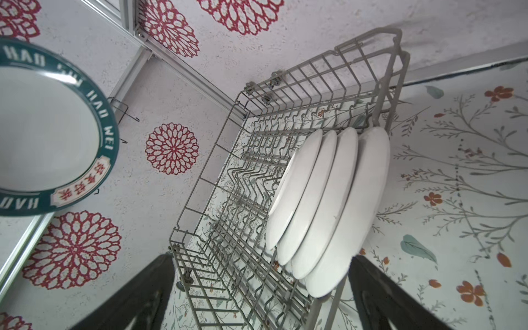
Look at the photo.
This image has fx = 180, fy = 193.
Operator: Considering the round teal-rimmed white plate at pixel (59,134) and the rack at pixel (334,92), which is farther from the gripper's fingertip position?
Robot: The rack
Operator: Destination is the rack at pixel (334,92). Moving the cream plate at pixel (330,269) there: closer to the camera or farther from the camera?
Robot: Farther
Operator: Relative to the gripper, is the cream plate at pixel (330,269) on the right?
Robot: Yes
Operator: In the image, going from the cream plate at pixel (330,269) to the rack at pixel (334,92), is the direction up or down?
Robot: Up
